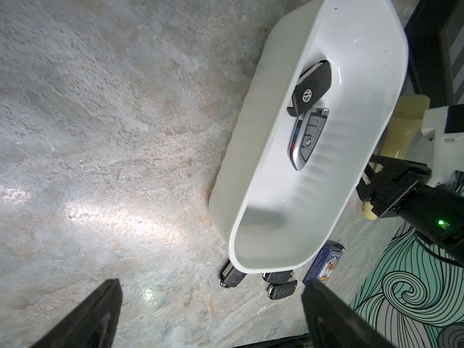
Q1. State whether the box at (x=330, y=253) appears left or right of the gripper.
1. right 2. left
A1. 1. right

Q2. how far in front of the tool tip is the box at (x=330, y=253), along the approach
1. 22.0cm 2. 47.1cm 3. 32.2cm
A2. 1. 22.0cm

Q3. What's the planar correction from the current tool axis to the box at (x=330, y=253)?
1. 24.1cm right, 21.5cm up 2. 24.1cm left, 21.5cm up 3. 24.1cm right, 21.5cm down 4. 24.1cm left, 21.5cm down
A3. 3. 24.1cm right, 21.5cm down

